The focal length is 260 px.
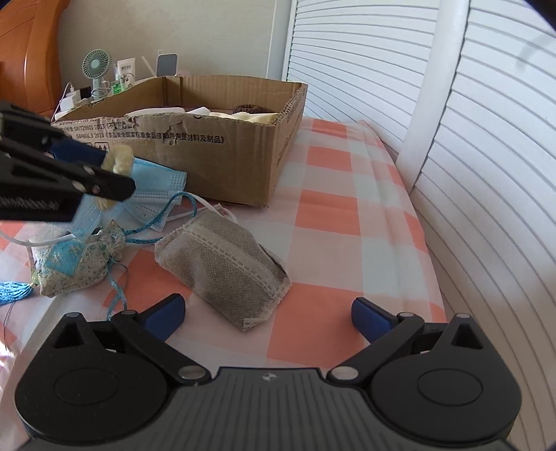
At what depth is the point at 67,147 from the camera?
13.1 cm

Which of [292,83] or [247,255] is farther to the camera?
[292,83]

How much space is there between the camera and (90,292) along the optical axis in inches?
5.69

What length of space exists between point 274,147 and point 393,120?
320 millimetres

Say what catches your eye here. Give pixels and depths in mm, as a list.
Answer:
- orange-checked cloth (334, 215): 224 mm
- floral sachet (76, 260): 136 mm
- fan (96, 66): 536 mm
- scrunchie (120, 160): 148 mm
- grey fabric pouch (226, 271): 151 mm
- mask (156, 184): 185 mm

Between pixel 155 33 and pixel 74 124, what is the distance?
819mm

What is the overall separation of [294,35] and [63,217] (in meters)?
0.959

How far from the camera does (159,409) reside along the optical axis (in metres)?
0.044

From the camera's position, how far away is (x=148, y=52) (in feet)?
2.287

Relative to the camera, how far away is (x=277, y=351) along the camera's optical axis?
5.24 inches

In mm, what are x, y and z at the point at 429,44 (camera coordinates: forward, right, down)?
(250, 236, -287)

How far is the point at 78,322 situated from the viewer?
0.238ft

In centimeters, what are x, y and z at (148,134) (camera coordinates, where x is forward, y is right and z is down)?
(18.3, -10.0, -8.3)

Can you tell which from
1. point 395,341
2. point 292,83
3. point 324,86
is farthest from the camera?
point 324,86

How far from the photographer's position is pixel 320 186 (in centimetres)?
25.6

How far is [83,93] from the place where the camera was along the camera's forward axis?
62.7 centimetres

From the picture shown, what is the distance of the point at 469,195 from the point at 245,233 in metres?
0.255

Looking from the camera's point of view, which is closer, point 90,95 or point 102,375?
point 102,375
